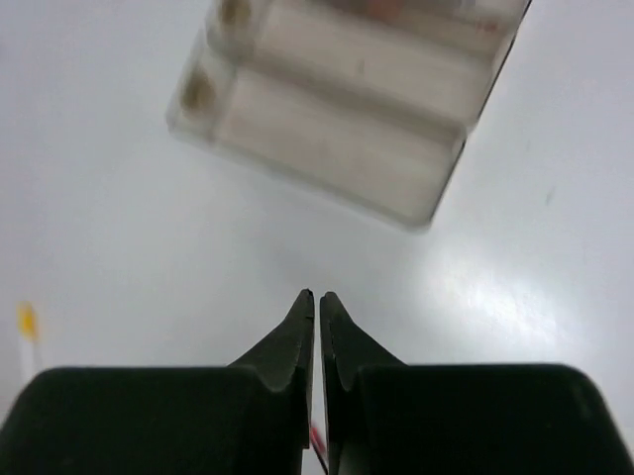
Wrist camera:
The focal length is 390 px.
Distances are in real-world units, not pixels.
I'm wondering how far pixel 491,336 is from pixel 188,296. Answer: 281 millimeters.
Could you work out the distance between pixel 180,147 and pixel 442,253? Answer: 272 millimeters.
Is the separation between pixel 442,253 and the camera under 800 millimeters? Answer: Yes.
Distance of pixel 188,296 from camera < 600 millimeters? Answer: Yes.
